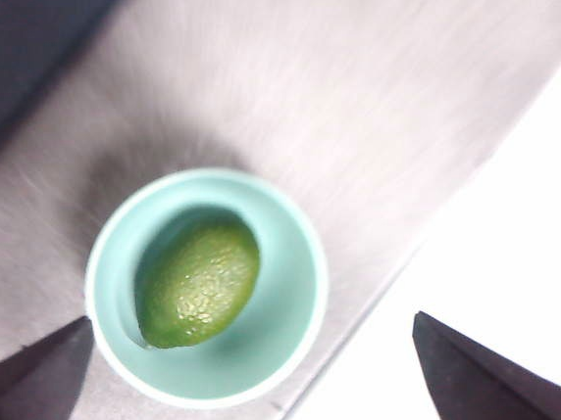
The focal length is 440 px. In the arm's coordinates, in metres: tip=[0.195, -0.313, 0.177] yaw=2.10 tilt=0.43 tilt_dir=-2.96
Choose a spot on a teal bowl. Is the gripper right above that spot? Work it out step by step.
Teal bowl: pixel (226, 370)
Spot straight below the gripper: (224, 285)
Gap right in the image ≈ 0.002 m
Gap up in the image ≈ -0.049 m
Image right, in the arm's axes = (cos(yaw), sin(yaw)) = (cos(2.10), sin(2.10)) = (-0.505, 0.863)
Image up, in the arm's axes = (-sin(yaw), cos(yaw)) = (-0.863, -0.505)
Move = gap right · image right + gap up · image up = 0.002 · (-0.505, 0.863) + (-0.049) · (-0.863, -0.505) = (0.041, 0.026) m
New position = tip + move = (0.195, -0.313) + (0.041, 0.026) = (0.236, -0.287) m
Distance to move = √(0.041² + 0.026²) = 0.049 m
Lined up (within 0.02 m)? 0.049 ≥ 0.02, so no
